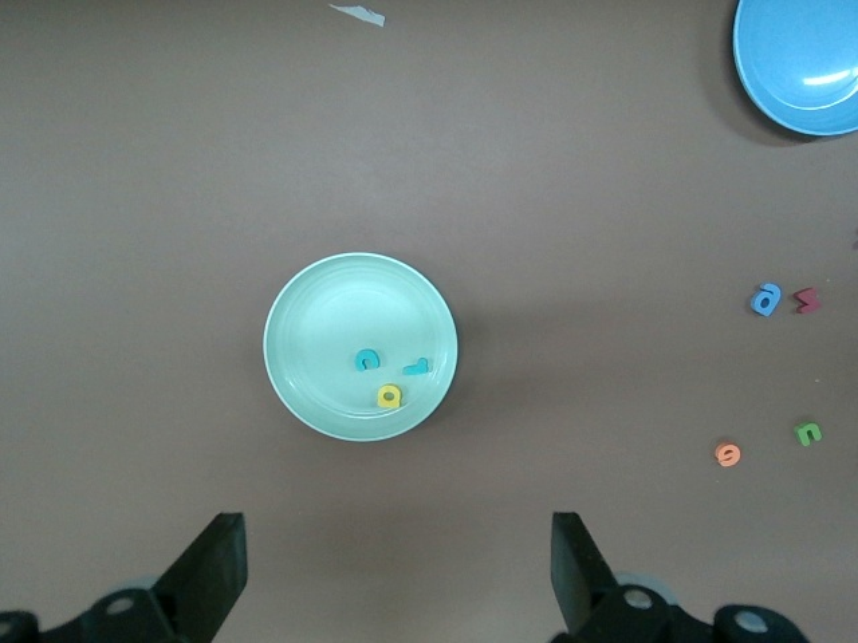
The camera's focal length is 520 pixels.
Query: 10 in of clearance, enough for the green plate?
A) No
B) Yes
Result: B
